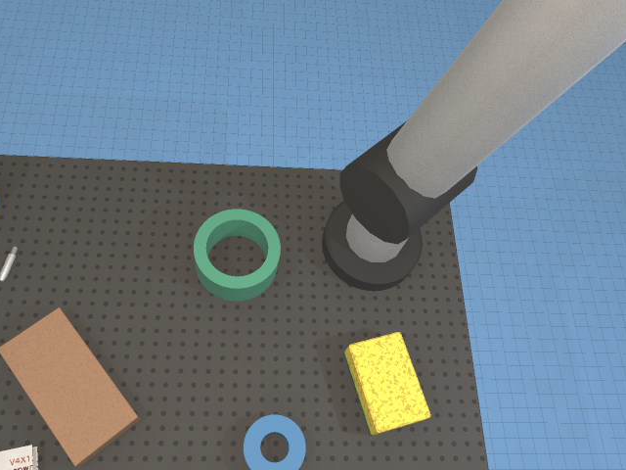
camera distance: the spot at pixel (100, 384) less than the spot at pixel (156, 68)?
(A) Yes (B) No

(A) Yes

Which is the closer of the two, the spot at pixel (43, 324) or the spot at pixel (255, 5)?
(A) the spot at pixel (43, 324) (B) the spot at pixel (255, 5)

(A) the spot at pixel (43, 324)

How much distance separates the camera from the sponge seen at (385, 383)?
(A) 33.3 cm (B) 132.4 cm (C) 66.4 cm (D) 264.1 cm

(C) 66.4 cm

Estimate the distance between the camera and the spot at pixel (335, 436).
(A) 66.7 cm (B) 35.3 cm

(A) 66.7 cm

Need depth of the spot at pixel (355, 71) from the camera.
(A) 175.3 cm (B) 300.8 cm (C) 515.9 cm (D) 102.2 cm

(A) 175.3 cm

